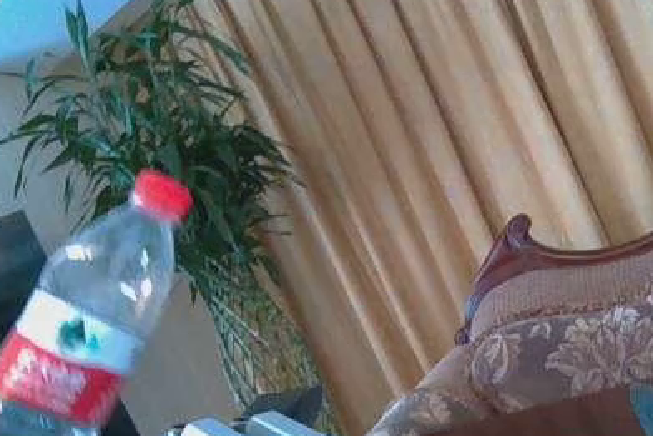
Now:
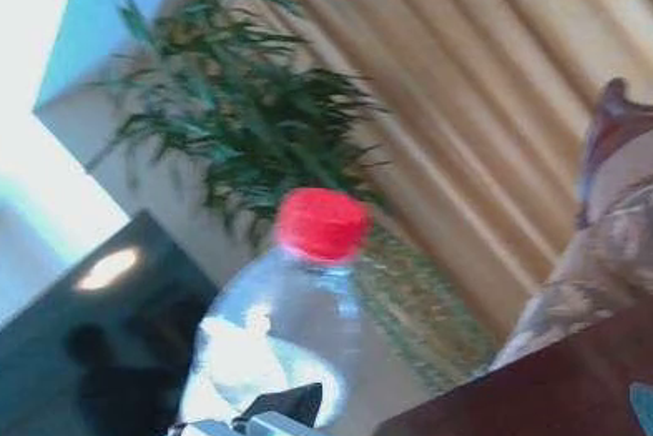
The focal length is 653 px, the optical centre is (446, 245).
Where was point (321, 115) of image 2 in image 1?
[238, 171]
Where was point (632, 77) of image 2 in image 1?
[537, 217]
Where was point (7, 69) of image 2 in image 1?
out of view
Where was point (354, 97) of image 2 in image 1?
[276, 163]
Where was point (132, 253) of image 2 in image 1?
out of view
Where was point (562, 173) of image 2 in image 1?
[453, 288]
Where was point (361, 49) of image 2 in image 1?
[295, 120]
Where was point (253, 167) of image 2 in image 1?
hidden
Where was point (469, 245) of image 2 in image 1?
[347, 334]
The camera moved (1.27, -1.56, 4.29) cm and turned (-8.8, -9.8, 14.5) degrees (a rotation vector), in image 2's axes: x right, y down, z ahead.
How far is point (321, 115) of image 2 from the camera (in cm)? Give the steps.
Same point in image 1: (238, 171)
Lens distortion: small
Without the rotation = (238, 171) rotated by (8.8, 9.8, -14.5) degrees = (327, 113)
Shift in x = 327 - 321 = 6 px, too small to triangulate
Depth ≈ 222.6 cm
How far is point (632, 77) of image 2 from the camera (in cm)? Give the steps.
Same point in image 1: (537, 217)
Lens distortion: small
Without the rotation = (537, 217) rotated by (8.8, 9.8, -14.5) degrees = (633, 75)
Shift in y = 75 - 77 = -2 px, too small to triangulate
Depth ≈ 225.6 cm
